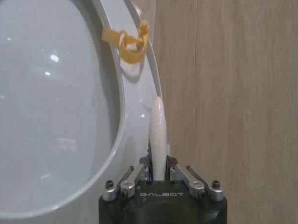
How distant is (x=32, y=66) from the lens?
0.794ft

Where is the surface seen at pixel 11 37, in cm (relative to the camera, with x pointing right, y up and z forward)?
(-20.0, 8.1, 23.3)

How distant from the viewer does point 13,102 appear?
0.720 ft

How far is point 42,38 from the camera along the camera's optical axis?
10.19 inches

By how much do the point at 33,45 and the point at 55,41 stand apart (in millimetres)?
33

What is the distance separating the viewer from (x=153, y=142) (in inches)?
7.34

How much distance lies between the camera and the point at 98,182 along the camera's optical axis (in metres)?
0.201

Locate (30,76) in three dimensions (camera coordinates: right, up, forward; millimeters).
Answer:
(-178, 40, 237)

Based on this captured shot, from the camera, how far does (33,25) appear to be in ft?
0.831

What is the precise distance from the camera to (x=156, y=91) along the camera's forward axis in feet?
1.023

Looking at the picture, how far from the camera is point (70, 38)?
0.288 meters

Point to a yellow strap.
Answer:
[129,40]
